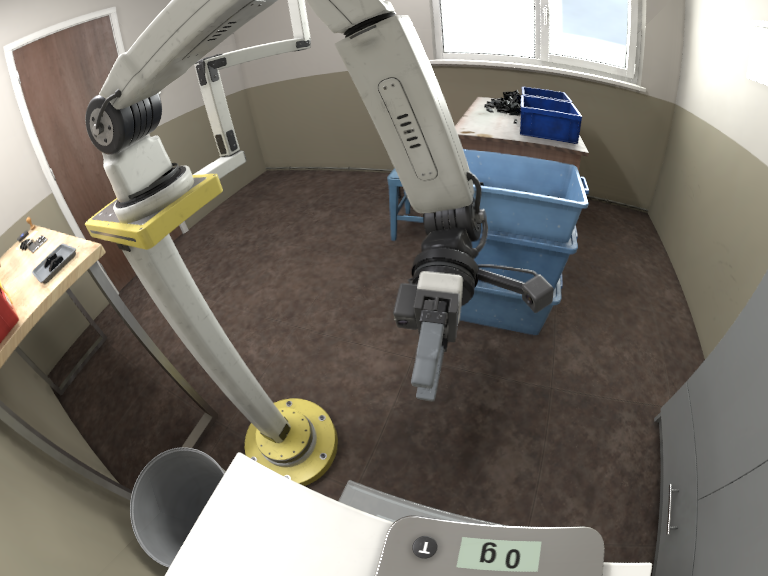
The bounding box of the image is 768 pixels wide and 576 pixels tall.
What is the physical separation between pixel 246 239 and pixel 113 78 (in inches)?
84.47

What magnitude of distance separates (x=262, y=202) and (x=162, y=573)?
8.921 feet

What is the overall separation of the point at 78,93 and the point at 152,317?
166.9 cm

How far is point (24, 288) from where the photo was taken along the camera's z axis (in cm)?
57.7

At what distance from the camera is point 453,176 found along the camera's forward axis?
1.017ft

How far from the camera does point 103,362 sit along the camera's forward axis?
1.484 m

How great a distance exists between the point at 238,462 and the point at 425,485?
3.019 feet

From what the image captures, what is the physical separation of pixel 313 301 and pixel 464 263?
1468mm

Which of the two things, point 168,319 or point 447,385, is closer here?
point 168,319

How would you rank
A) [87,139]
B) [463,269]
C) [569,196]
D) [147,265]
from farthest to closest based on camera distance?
1. [87,139]
2. [569,196]
3. [147,265]
4. [463,269]

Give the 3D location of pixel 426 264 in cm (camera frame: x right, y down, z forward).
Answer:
(4.1, -2.3, 31.7)

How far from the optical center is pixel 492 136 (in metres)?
1.240

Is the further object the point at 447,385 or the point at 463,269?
the point at 447,385

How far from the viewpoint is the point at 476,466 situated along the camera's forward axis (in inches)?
39.53

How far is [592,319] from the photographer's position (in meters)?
1.407

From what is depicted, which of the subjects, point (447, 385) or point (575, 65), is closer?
point (447, 385)

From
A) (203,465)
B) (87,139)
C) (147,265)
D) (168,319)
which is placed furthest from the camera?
(87,139)

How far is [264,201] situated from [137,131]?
2.562 meters

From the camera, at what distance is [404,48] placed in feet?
0.759

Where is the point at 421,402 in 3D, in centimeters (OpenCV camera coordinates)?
(14.5, 44.2, 122.3)

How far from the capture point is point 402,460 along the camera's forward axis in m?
1.056

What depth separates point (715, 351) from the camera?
656mm

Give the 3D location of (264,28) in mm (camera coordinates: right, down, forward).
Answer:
(-1072, -2328, 2200)
